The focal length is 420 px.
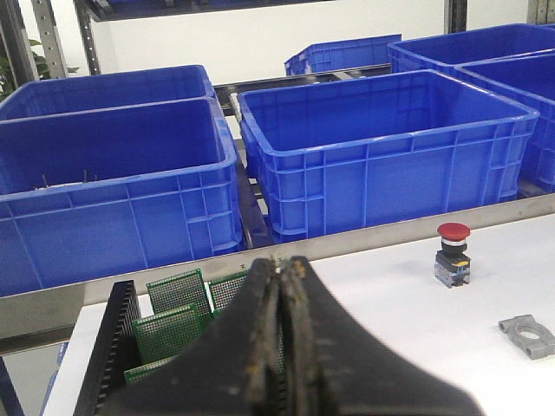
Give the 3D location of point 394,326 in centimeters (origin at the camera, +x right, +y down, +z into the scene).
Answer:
(13.4, 15.9, 49.5)

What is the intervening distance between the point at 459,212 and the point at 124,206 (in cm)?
50.4

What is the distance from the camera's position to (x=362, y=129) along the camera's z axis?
92.0cm

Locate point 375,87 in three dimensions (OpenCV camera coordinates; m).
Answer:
(0.203, -0.210, 0.888)

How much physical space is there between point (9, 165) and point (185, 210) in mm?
427

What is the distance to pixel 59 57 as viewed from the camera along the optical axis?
4.881ft

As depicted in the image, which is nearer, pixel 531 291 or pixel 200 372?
pixel 200 372

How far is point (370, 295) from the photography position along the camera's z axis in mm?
556

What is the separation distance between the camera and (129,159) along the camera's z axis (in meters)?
0.831

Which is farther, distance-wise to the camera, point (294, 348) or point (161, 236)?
point (161, 236)

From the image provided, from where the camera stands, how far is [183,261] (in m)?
0.618

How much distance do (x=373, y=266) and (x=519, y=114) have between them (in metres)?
0.336

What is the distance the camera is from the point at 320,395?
0.066 m

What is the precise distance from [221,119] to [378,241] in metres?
0.323

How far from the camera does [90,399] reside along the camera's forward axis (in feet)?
1.027

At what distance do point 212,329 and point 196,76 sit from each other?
108.1 cm

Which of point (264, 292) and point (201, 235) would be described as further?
point (201, 235)

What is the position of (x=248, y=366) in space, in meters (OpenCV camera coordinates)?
(-0.005, 0.028, 0.066)

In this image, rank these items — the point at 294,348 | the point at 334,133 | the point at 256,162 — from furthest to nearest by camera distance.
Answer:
the point at 334,133 > the point at 256,162 > the point at 294,348

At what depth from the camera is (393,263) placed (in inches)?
24.46

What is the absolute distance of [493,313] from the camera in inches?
19.67

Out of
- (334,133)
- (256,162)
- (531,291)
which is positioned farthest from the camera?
(334,133)

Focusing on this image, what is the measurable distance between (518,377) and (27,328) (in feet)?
1.989
